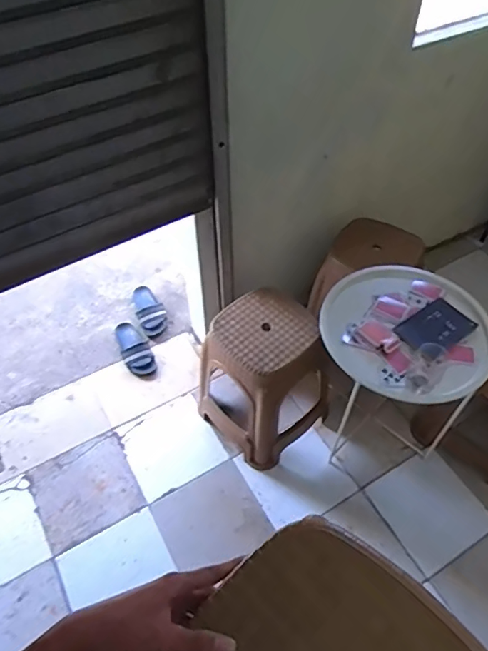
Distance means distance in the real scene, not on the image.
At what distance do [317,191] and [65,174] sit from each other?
2.528ft

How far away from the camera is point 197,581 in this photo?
0.492 metres

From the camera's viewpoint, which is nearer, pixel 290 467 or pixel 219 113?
pixel 219 113

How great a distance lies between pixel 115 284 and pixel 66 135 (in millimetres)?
1138

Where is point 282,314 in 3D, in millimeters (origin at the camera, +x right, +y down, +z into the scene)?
(112, -32, 1418)

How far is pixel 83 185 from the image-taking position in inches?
43.33

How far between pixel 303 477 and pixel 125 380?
71.6 cm

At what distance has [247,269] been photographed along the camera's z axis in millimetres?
1578

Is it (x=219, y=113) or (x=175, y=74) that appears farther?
(x=219, y=113)

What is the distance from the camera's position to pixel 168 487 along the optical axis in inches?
61.11

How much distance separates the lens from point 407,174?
173.4cm

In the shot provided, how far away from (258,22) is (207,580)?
1.071 m

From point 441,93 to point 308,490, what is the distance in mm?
1337

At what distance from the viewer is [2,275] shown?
43.84 inches

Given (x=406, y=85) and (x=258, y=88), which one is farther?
(x=406, y=85)

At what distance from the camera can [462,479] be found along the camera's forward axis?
5.079ft

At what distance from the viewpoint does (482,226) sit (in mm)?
2222

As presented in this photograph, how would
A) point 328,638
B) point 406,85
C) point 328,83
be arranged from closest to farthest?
point 328,638
point 328,83
point 406,85

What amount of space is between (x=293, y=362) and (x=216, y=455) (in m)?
0.487

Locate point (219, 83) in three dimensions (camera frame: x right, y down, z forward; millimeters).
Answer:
(-55, -536, 1090)

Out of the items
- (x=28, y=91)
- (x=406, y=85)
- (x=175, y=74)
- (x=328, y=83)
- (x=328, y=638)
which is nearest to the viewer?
(x=328, y=638)

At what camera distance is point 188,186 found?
4.067 feet

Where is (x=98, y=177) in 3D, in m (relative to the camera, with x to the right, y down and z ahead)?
(-0.327, -0.334, 1.106)
